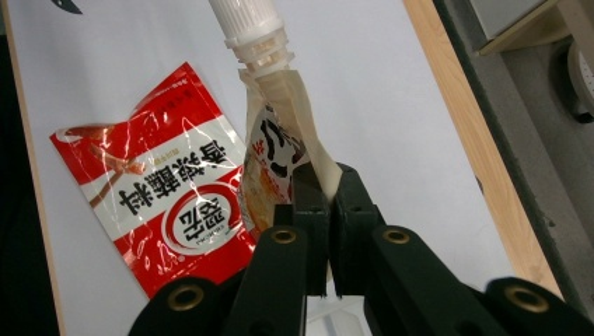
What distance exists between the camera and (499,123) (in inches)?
52.20

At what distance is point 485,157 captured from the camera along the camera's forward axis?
0.465 meters

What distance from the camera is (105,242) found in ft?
0.915

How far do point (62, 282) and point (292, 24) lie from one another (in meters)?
0.377

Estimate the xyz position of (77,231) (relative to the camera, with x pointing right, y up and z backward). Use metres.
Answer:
(-0.199, -0.059, -0.275)

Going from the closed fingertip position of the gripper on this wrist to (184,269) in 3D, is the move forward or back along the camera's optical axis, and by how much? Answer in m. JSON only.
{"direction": "forward", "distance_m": 0.168}

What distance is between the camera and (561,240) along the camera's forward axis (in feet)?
4.122

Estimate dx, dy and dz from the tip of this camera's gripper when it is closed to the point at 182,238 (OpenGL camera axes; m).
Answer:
(-0.117, -0.061, -0.176)

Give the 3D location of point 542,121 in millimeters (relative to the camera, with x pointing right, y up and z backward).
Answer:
(1148, 217, -1406)

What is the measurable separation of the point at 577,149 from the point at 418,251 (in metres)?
1.878

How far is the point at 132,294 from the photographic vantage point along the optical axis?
0.274 metres

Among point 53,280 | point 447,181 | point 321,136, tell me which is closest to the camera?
point 53,280

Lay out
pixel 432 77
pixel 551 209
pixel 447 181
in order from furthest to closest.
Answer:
pixel 551 209 > pixel 432 77 > pixel 447 181

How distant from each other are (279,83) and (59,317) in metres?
0.301

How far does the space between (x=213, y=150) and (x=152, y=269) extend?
0.127m

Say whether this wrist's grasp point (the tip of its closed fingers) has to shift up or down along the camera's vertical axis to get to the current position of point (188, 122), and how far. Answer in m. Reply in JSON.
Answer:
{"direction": "up", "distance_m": 0.053}

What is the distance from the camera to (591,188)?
1.379m

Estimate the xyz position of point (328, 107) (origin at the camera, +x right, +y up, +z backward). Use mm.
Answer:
(41, 77, -386)

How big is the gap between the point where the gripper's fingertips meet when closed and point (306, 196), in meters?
0.027

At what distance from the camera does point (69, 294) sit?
262 millimetres

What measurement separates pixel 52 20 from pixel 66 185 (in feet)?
0.590

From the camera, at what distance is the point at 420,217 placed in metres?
0.383

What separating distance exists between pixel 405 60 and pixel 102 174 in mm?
408

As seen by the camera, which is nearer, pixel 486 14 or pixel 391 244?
pixel 391 244

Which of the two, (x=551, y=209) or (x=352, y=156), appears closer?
(x=352, y=156)

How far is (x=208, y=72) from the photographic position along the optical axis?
1.152 ft
